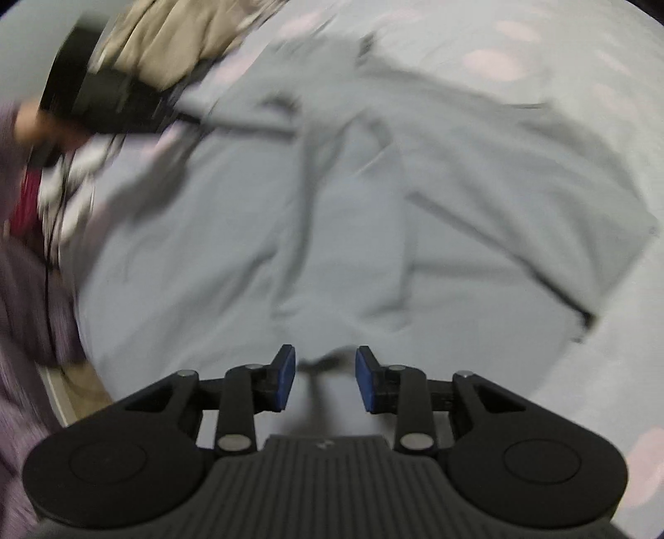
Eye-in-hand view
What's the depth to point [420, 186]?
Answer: about 225 mm
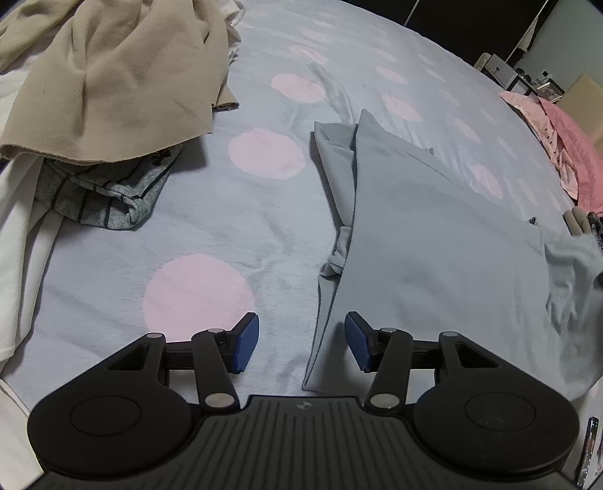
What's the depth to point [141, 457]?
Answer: about 38 mm
